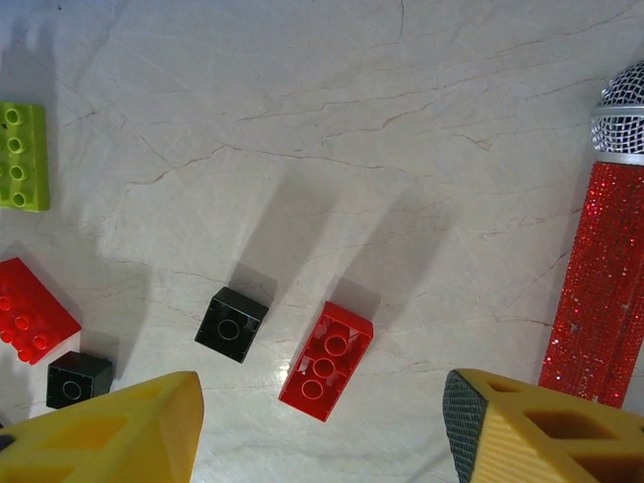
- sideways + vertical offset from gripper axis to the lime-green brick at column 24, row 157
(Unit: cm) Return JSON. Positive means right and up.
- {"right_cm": -17.7, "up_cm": 1.5}
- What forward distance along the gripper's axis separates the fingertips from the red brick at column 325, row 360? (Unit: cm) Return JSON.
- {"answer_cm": 11.3}
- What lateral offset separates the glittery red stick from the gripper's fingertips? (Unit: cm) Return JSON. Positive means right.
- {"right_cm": 13.3}
